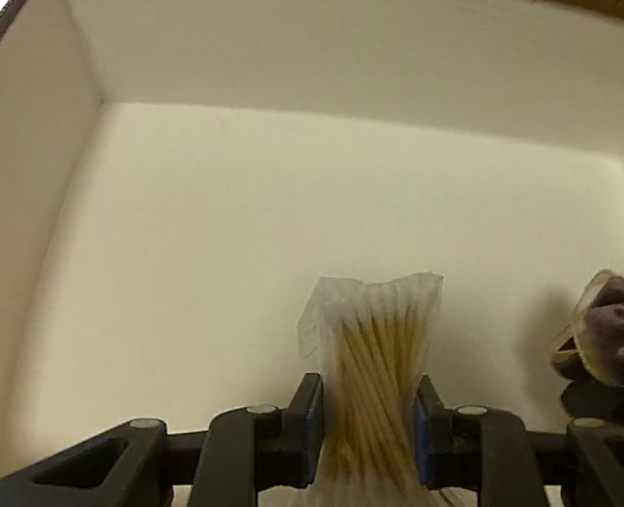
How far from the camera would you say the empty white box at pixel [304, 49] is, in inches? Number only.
9.7

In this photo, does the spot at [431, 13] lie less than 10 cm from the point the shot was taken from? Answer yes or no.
no

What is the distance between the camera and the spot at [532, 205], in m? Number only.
0.271

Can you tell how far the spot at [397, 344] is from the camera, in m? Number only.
0.140

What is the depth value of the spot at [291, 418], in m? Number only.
0.107

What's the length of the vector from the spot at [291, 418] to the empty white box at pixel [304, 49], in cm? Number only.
19.3

